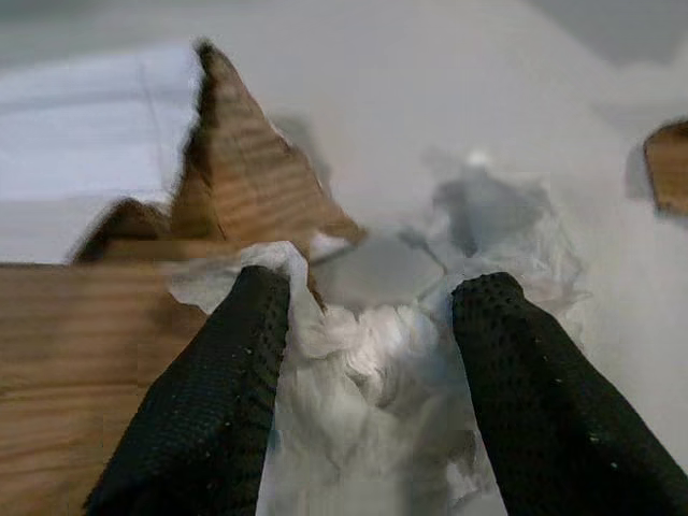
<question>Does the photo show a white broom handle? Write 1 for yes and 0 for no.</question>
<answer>0</answer>
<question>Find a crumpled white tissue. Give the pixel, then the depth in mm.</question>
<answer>column 371, row 356, 102 mm</answer>
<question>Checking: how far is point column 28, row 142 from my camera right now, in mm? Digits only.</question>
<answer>122</answer>
